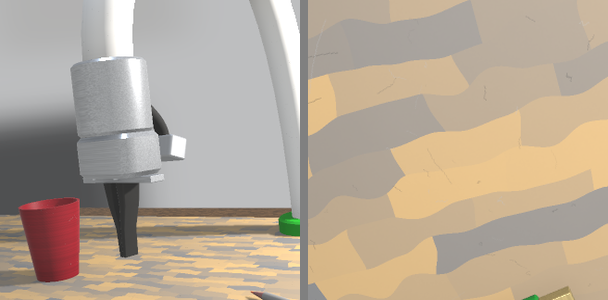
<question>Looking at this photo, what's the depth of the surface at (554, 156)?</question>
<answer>about 0.141 meters</answer>
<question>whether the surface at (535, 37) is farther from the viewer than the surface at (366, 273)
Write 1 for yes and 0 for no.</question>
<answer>0</answer>
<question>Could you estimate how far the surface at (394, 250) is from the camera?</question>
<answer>about 0.155 meters</answer>
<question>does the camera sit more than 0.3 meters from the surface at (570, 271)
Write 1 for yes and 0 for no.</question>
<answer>0</answer>
